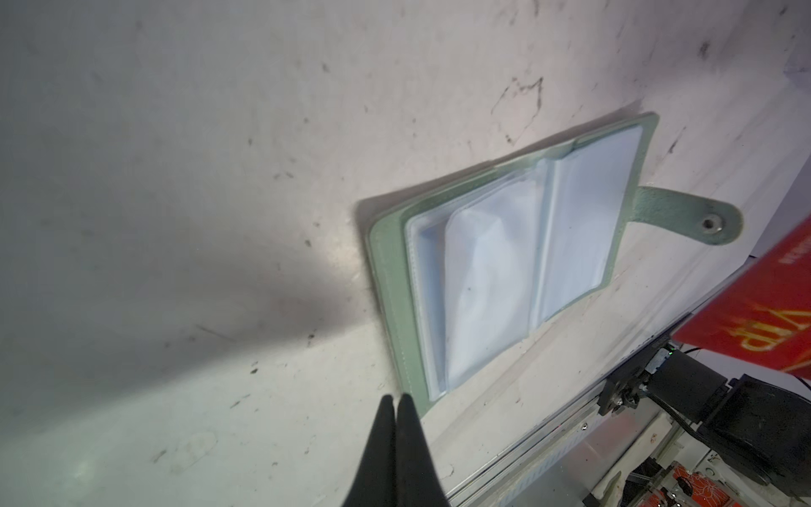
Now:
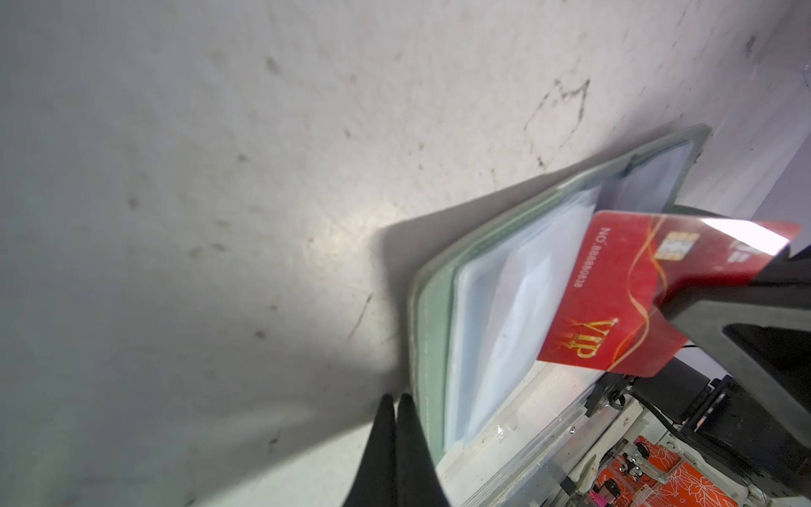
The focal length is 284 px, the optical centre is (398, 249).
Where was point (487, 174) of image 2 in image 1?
[465, 145]
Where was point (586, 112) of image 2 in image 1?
[543, 101]
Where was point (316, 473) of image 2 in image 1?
[338, 381]
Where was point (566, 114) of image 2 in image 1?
[525, 103]
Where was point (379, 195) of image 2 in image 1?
[386, 152]
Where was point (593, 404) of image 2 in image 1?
[605, 401]
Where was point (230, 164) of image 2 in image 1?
[298, 124]
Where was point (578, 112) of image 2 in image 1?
[536, 102]
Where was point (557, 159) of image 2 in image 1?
[523, 137]
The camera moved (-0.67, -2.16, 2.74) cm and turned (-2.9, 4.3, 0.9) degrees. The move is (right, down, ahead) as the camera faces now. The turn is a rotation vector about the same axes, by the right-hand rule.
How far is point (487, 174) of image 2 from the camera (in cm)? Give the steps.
Match in image 1: (465, 145)
Lens distortion: small
Corrected for the turn = (465, 145) rotated by (2.9, -4.3, -0.9) degrees = (442, 129)
Shift in x = 442 − 487 = -45 px
Pixels from centre = 442 − 398 = 44 px
Depth = (focal length × move right − pixels from centre × move ahead) / shift = (284 × (-0.67) − 44 × 2.74) / (-45) = (-190.28 − 120.56) / (-45) = -310.84 / (-45) = 6.9 cm
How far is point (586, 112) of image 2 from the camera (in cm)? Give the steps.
Match in image 1: (543, 101)
Lens distortion: small, but non-square pixels can throw off triangulation
Depth by eye ≈ 7.8 cm
